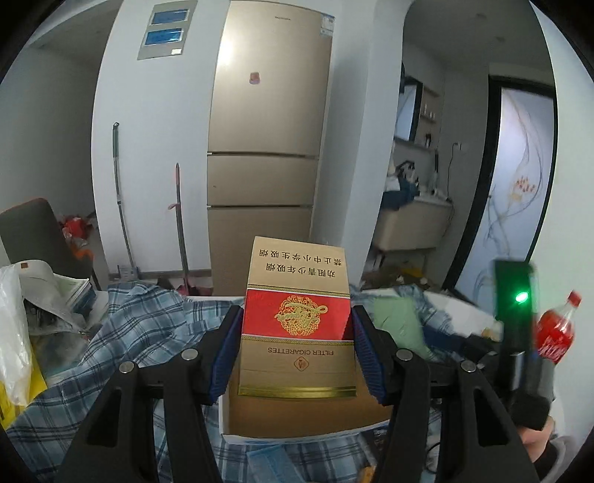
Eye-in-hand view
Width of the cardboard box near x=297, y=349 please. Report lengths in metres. Roughly 0.053 metres.
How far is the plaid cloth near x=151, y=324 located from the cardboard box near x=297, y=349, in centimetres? Roughly 31.8 centimetres.
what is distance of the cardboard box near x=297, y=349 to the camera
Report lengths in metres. Roughly 0.099 metres.
